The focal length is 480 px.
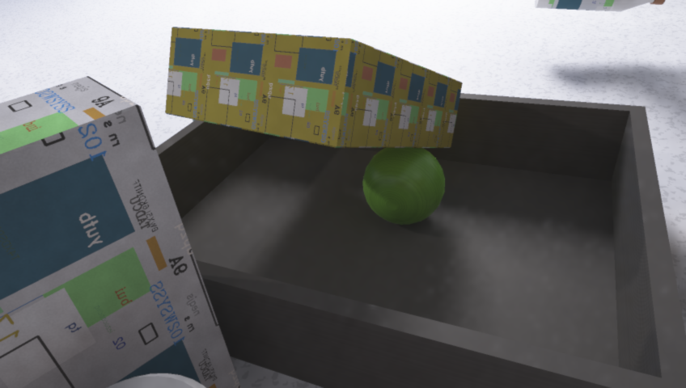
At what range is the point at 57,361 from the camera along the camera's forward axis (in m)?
0.204

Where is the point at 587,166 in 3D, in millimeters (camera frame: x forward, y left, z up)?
(454, -231, 26)

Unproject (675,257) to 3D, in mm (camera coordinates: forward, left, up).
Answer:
(369, -255, -49)

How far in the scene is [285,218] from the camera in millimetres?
452

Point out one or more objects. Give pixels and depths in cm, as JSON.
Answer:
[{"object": "box", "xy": [309, 89], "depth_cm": 27.6}]

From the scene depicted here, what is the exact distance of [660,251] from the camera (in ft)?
0.891

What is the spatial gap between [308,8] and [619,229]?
37.23 inches

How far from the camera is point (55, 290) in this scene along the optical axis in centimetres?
19.2

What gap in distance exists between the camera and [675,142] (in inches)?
19.83

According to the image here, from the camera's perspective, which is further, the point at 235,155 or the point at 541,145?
the point at 235,155

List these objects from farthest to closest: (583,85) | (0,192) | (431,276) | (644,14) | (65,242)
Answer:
(644,14), (583,85), (431,276), (65,242), (0,192)

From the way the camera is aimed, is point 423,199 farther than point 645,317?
Yes

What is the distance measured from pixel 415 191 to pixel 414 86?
0.279ft

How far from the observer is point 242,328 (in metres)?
0.304

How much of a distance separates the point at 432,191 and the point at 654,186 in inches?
6.01

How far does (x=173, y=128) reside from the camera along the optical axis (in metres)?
0.650

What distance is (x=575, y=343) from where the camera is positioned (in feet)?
1.019

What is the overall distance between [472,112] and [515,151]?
0.192ft
